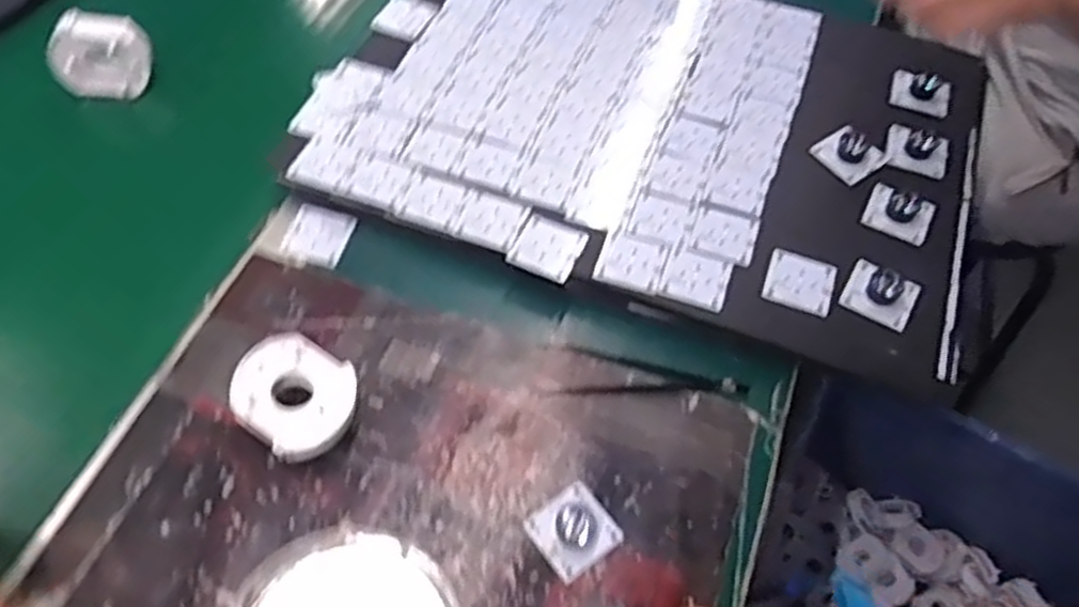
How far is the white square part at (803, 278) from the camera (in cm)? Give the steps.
Opposite edges: (766, 272), (832, 293)
True span ~ 4.8 cm
Apparent span = sqrt((832 - 766)**2 + (293 - 272)**2) = 69 px
Focal length ~ 840 px
Distance from the camera = focal length * true span / apparent span = 840 * 4.8 / 69 = 58.4 cm
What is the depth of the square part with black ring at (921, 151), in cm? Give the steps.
Opposite edges: (885, 143), (947, 159)
True span ~ 4.9 cm
Apparent span = sqrt((947 - 885)**2 + (159 - 143)**2) = 64 px
Distance from the camera = focal length * true span / apparent span = 840 * 4.9 / 64 = 64.3 cm
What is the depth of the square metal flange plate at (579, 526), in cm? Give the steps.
Opposite edges: (549, 500), (597, 562)
True span ~ 4.6 cm
Apparent span = sqrt((597 - 549)**2 + (562 - 500)**2) = 78 px
Distance from the camera = focal length * true span / apparent span = 840 * 4.6 / 78 = 49.5 cm
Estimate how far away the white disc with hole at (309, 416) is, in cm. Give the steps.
Opposite edges: (292, 331), (292, 463)
True span ~ 8.0 cm
Apparent span = 463 - 331 = 132 px
Distance from the camera = focal length * true span / apparent span = 840 * 8.0 / 132 = 50.9 cm
